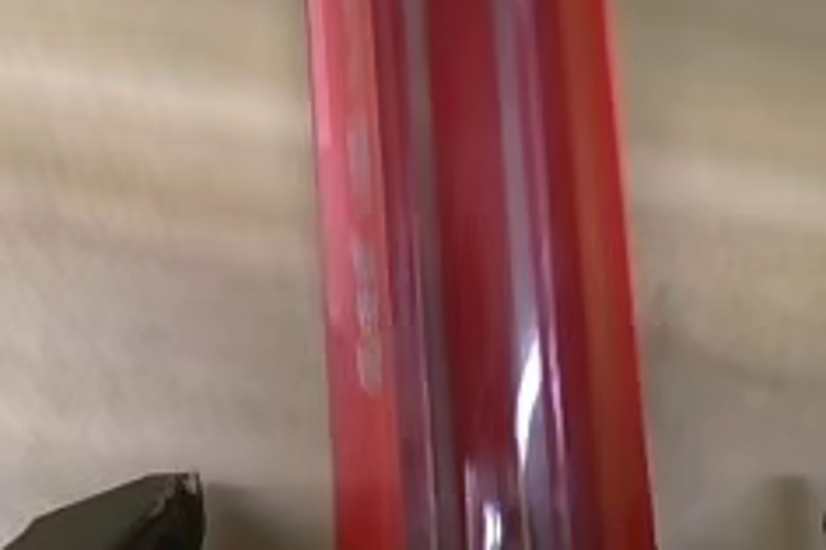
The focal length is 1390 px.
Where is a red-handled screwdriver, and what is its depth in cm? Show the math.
Position in the image: (474, 345)
Endpoints: (339, 507), (650, 487)
Apparent size = √((650 - 339)² + (507 - 487)²) = 312 px
Physical size ≈ 2.2 cm
Distance = focal length × physical size / apparent size = 1390 × 2.2 / 312 = 9.8 cm
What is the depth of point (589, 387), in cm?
9.7
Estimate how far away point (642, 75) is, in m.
0.116
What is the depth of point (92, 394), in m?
0.111
